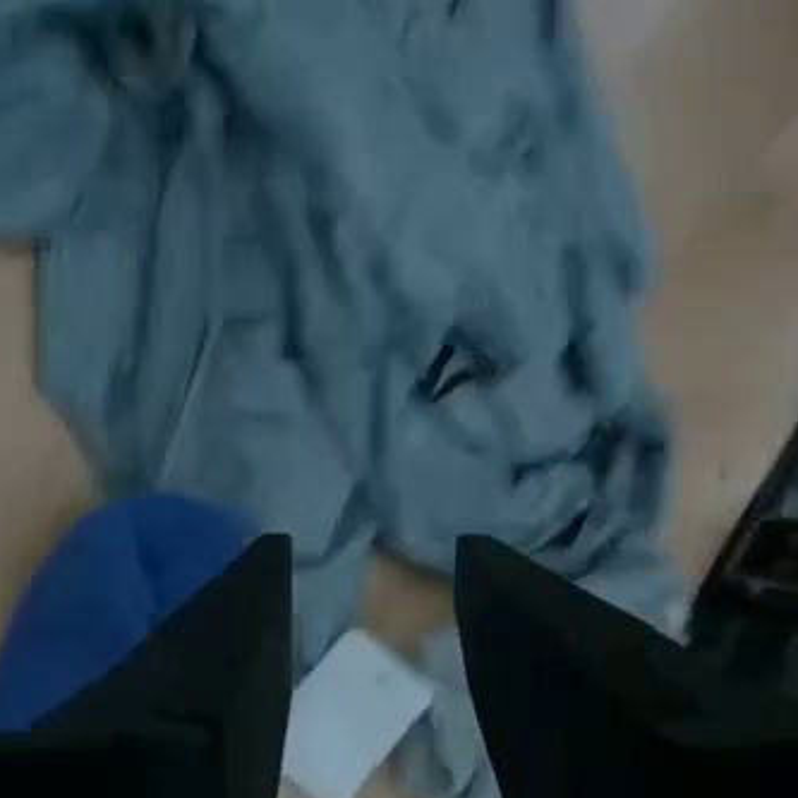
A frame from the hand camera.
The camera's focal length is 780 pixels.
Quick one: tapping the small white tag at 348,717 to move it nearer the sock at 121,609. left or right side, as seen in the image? Right.
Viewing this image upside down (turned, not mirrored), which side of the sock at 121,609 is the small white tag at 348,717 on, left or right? Left.
